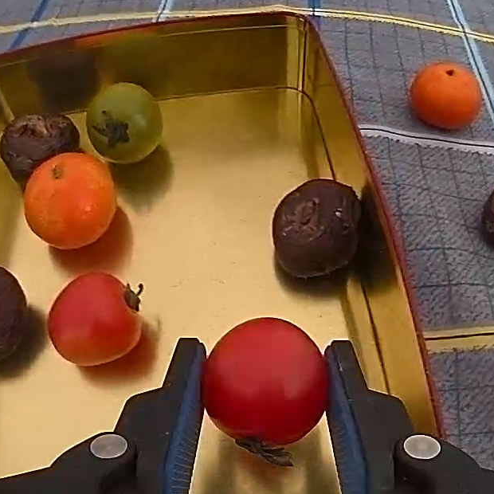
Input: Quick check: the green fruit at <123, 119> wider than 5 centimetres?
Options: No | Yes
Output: No
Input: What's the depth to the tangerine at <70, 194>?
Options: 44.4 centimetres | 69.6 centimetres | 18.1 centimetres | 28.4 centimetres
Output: 18.1 centimetres
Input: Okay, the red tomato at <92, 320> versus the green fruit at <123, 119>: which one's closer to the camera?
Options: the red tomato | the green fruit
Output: the red tomato
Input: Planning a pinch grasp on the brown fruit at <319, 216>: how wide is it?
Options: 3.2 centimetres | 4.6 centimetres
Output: 3.2 centimetres
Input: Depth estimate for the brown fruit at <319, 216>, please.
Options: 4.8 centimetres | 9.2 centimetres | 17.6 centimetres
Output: 17.6 centimetres
